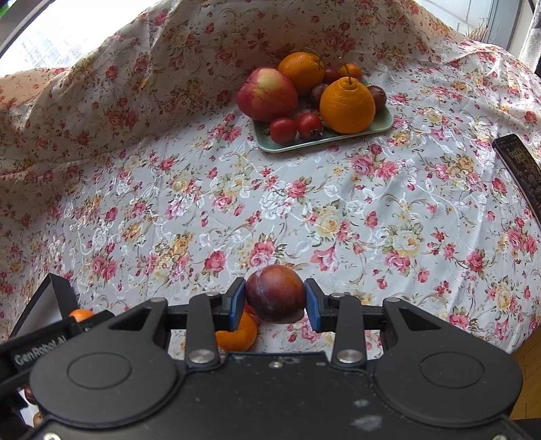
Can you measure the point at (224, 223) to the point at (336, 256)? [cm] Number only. 12.2
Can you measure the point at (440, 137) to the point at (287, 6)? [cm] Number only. 27.5
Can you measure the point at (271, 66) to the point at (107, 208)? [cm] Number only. 32.4
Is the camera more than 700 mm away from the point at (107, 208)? no
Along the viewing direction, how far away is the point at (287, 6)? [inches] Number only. 10.0
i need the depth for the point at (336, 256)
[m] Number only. 0.233
